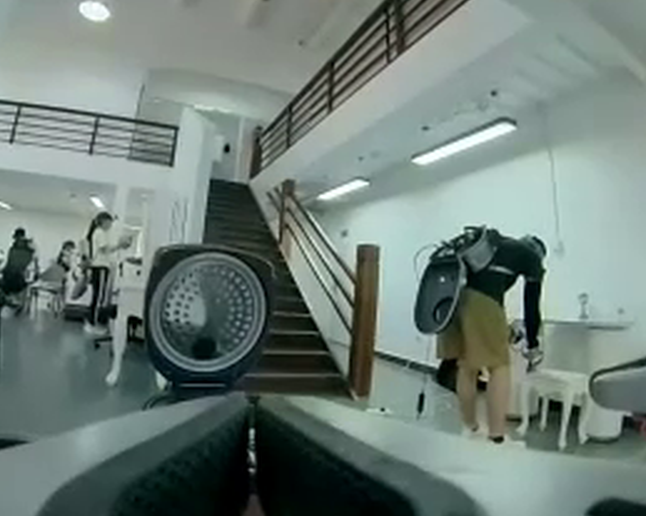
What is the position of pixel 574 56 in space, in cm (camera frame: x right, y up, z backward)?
(190.8, 139.8, -236.5)

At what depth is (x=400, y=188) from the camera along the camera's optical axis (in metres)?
4.627

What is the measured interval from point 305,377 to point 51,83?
5.840 m

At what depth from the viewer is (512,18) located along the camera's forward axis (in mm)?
1926

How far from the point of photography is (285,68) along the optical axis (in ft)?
20.196

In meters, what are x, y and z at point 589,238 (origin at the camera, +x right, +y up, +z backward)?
(2.071, 0.112, -2.723)

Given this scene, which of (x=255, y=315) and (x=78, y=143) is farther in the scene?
(x=78, y=143)

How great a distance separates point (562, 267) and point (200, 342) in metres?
3.085

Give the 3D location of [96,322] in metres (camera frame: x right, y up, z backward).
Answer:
(-2.555, -0.805, -3.794)

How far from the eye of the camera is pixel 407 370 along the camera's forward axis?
13.447 feet

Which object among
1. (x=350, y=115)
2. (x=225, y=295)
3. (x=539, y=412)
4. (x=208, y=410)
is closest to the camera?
(x=208, y=410)

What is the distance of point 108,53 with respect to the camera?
16.189ft

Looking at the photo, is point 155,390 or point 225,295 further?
point 155,390

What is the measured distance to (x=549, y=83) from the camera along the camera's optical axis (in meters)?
2.767

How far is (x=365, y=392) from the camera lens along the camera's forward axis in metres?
3.154

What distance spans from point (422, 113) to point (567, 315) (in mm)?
2037

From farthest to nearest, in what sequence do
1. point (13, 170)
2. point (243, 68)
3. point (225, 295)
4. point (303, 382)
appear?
point (243, 68) > point (13, 170) > point (303, 382) > point (225, 295)

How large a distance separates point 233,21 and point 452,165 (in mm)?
4513

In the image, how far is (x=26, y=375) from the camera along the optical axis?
7.135 feet

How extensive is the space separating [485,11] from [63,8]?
20.446ft

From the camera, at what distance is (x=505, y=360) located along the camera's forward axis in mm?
2028

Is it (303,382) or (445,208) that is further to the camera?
(445,208)

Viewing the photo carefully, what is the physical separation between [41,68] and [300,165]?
4.606 meters
